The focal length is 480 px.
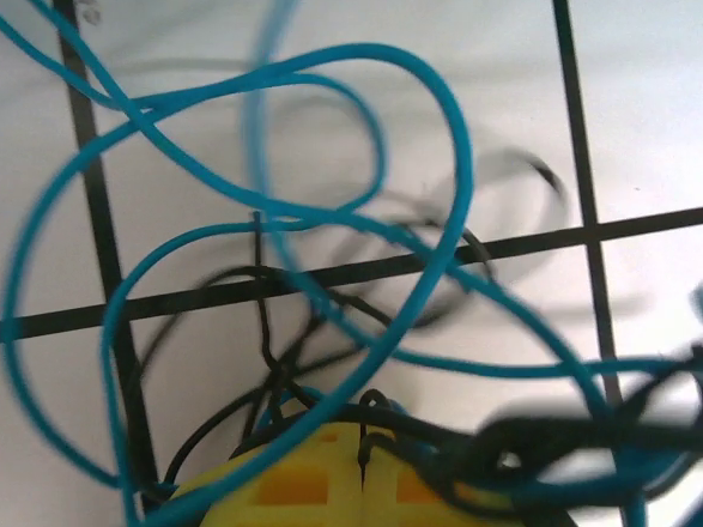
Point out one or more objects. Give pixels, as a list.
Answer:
- thin black wire (264, 334)

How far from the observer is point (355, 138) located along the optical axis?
3.75 inches

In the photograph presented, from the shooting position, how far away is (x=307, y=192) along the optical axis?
9.4cm

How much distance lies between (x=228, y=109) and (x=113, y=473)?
73 millimetres

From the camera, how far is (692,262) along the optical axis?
0.108 metres

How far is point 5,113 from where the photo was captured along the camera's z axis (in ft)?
0.280

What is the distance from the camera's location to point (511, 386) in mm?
101

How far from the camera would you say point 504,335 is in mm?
101

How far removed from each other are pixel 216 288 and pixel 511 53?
0.079 m

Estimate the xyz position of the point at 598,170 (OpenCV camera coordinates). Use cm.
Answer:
(5.5, -2.1, 10.4)

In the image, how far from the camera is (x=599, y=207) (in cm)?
10.4

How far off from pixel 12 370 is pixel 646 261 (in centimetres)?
13.2

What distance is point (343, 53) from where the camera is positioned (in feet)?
0.310

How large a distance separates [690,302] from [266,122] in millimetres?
103

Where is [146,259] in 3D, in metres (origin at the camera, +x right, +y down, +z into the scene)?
(-0.039, -0.001, 0.090)
